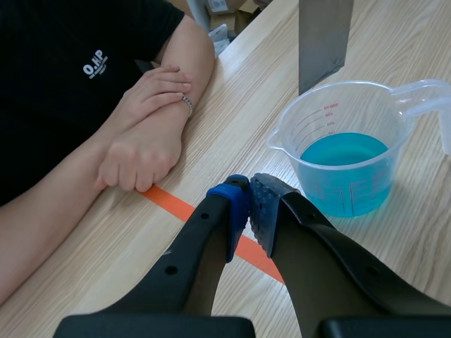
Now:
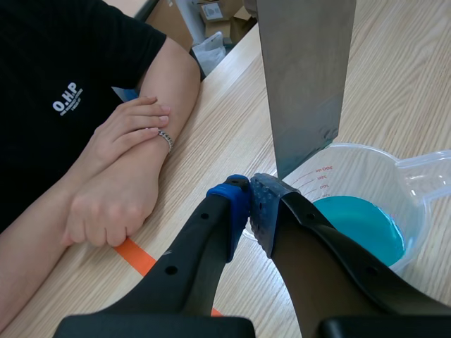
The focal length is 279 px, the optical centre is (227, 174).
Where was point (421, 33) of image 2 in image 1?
[417, 10]
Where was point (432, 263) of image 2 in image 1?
[417, 184]
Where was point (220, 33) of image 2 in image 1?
[225, 25]
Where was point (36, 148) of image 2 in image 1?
[68, 110]
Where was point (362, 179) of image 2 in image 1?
[362, 114]
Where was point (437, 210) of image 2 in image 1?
[423, 146]
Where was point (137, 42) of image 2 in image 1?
[159, 18]
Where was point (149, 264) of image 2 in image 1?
[175, 203]
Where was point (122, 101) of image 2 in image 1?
[141, 75]
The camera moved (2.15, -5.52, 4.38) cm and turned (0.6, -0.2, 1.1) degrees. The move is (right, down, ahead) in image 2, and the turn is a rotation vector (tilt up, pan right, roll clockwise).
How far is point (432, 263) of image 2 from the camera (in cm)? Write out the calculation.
Same point in image 1: (417, 184)
Lens distortion: small
Without the rotation = (417, 184) rotated by (-0.6, 0.2, -1.1) degrees = (419, 183)
Shift in y = 183 - 263 = -80 px
Pixels from centre = 183 - 174 = 9 px
Depth = (focal length × move down - pixels from centre × move ahead) / shift = (279 × (-5.52) - 9 × 4.38) / (-80) = (-1540.08 - 39.42) / (-80) = -1579.5 / (-80) = 19.7 cm
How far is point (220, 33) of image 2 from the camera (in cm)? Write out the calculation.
Same point in image 1: (225, 25)
Lens distortion: small
Without the rotation = (225, 25) rotated by (-0.6, 0.2, -1.1) degrees = (223, 29)
Shift in y = 29 - 33 = -4 px, too small to triangulate
Depth ≈ 174.6 cm
